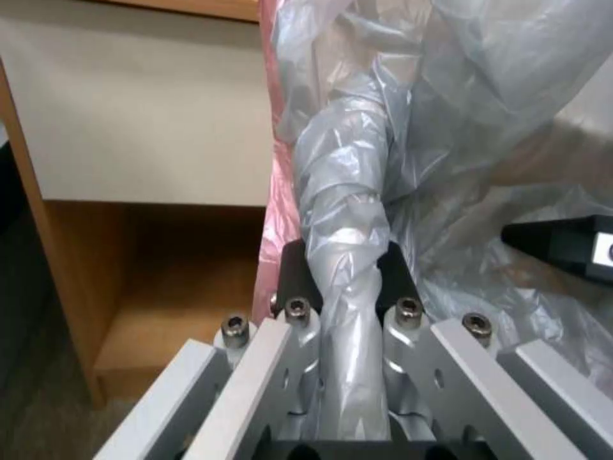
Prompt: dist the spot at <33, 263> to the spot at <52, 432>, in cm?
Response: Roughly 21.4 cm.

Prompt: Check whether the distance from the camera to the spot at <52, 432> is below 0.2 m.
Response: No

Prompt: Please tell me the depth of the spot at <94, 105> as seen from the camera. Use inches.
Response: Somewhere near 11.0 in.

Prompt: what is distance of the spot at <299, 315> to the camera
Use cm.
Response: Approximately 9.6 cm.

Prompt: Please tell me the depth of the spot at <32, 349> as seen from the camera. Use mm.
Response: 509 mm from the camera.

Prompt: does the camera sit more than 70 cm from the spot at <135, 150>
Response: No

